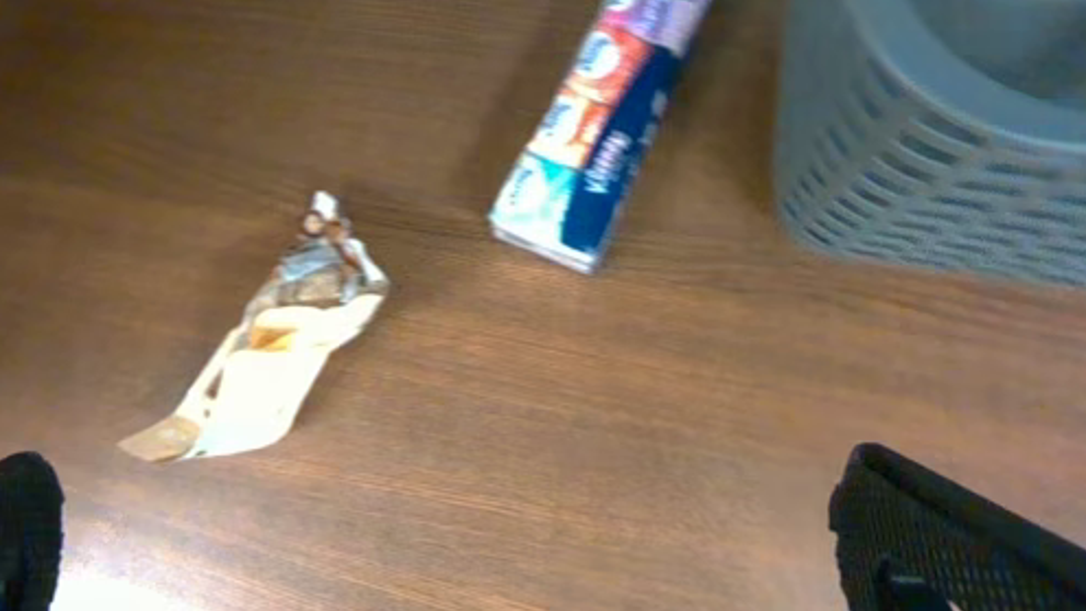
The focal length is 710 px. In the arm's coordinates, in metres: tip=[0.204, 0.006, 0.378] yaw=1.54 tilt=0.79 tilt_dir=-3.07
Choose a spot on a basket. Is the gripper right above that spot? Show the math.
Basket: at (977, 114)
Where the gripper would land: (539, 483)
Error right in the picture ≈ 0.144 m
Error up in the picture ≈ 0.109 m
Picture right, in the arm's axes = (cos(yaw), sin(yaw)) = (cos(1.54), sin(1.54)) = (0.031, 1.000)
Picture up, in the arm's axes = (-sin(yaw), cos(yaw)) = (-1.000, 0.031)
Move = error right × picture right + error up × picture up = 0.144 × (0.031, 1.000) + 0.109 × (-1.000, 0.031) = (-0.105, 0.147) m
Target = tip + move = (0.204, 0.006) + (-0.105, 0.147) = (0.099, 0.153) m
Length of the move = √((-0.105)² + 0.147²) = 0.181 m
Lined up (within 0.02 m)? 0.181 ≥ 0.02, so no
